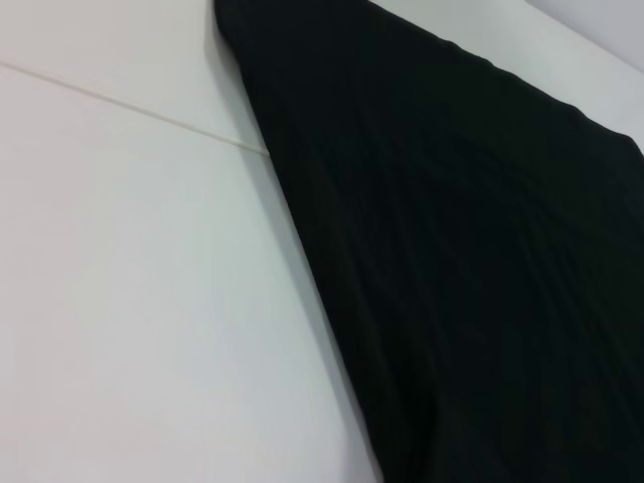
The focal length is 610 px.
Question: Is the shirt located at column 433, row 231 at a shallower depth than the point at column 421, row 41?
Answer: Yep.

